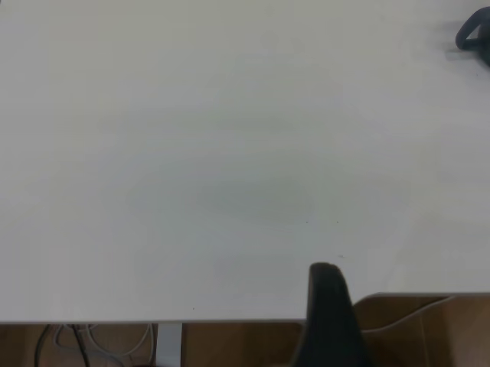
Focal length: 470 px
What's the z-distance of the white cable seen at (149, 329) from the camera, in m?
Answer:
1.244
